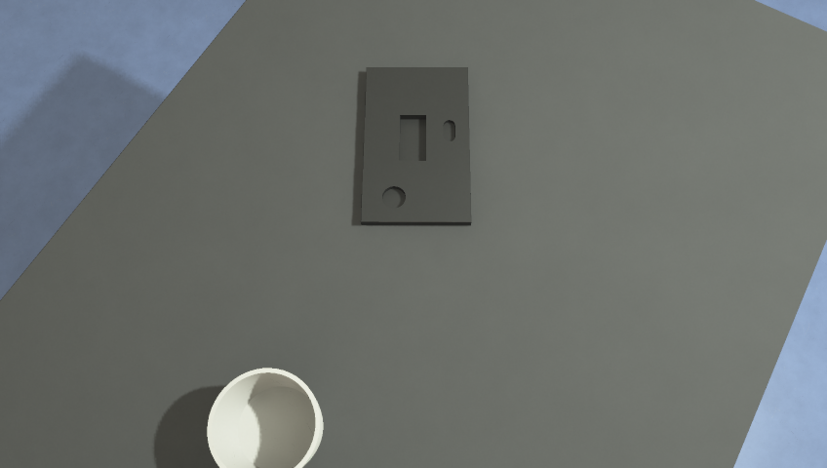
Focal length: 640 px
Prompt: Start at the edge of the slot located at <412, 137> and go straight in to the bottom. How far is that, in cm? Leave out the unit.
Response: 0.7

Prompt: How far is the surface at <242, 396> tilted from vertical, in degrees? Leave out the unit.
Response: 6

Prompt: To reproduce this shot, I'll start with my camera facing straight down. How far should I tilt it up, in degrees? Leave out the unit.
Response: 19

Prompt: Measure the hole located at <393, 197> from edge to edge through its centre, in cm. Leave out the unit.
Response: 2.1

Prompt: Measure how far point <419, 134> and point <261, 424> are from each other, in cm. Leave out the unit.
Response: 28.3

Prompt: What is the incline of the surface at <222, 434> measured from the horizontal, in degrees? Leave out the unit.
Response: 84

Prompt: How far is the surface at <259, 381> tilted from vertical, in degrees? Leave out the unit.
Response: 6

